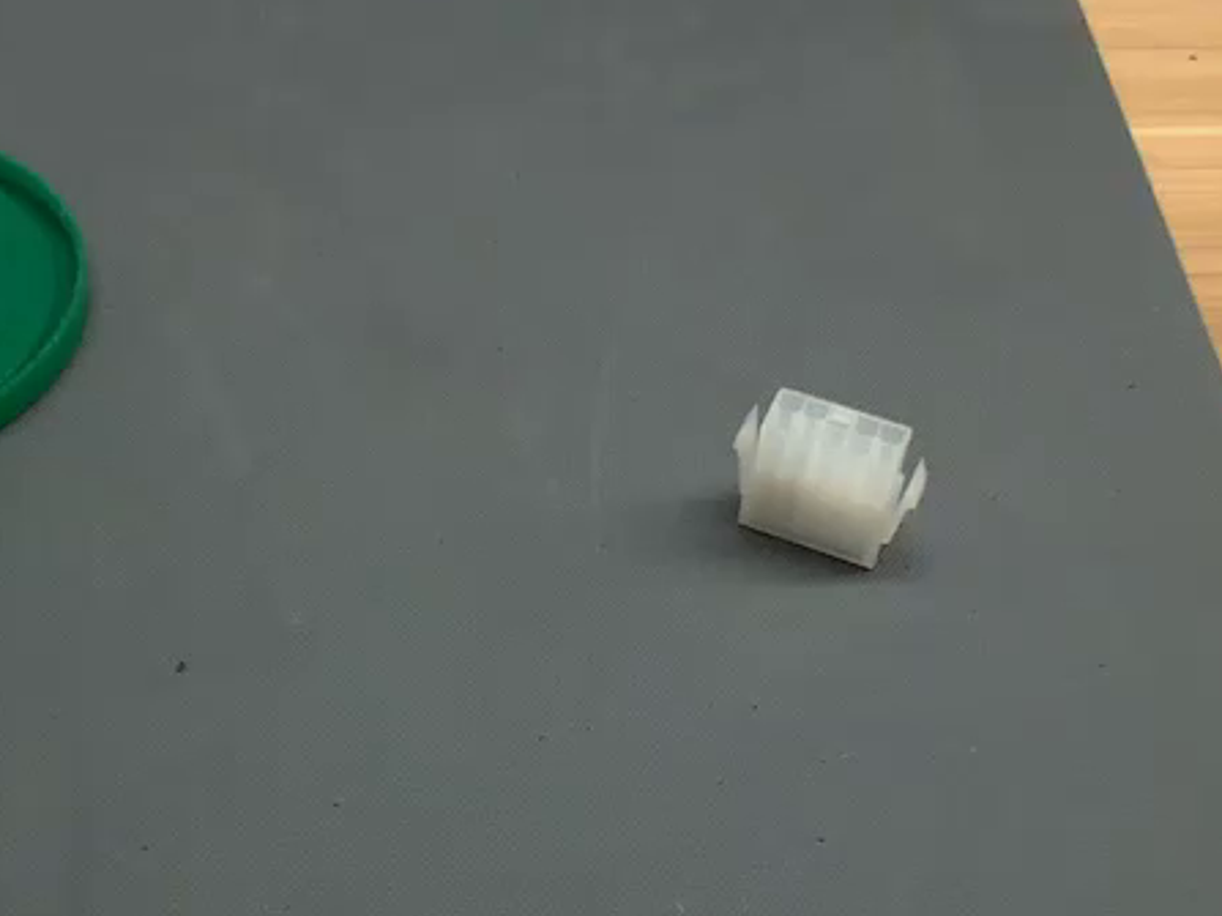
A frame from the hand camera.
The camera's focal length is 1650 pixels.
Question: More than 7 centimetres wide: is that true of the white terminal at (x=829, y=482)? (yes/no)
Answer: No.

